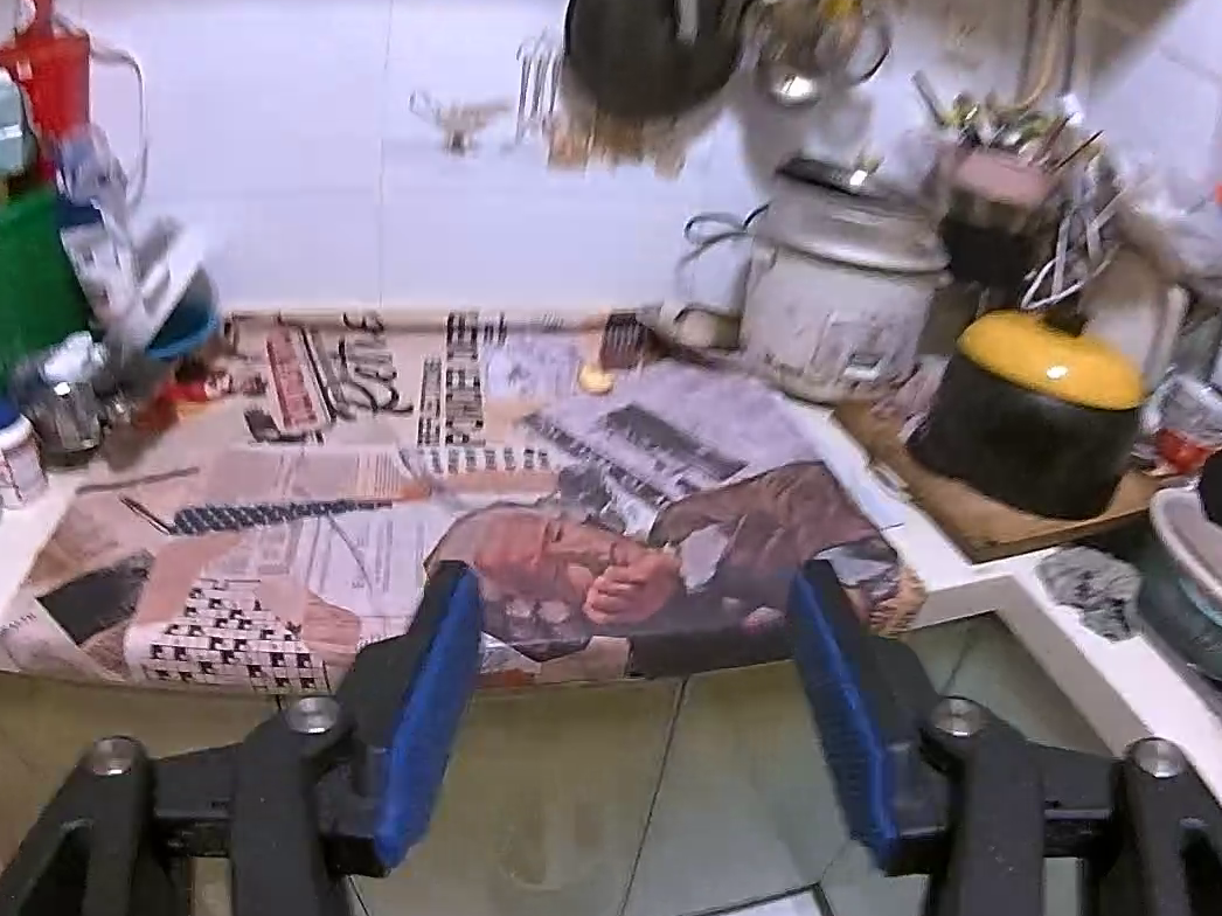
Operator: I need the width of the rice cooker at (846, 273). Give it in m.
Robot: 0.234
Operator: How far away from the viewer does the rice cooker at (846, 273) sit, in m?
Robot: 0.801
